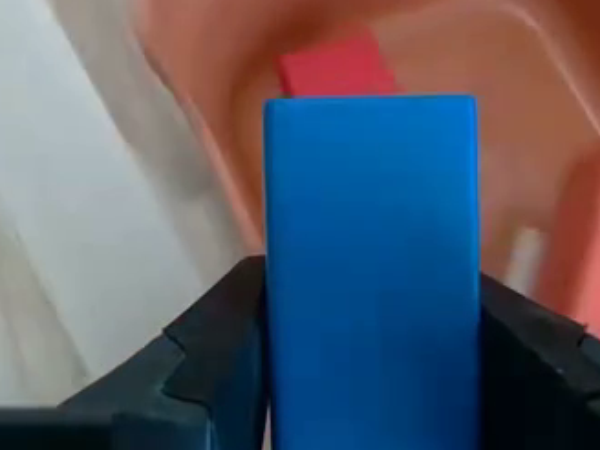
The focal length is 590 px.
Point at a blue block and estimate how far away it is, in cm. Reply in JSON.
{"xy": [370, 154], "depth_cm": 7.3}
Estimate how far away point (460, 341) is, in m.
0.072
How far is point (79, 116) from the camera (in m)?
0.200
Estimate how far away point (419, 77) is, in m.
0.202
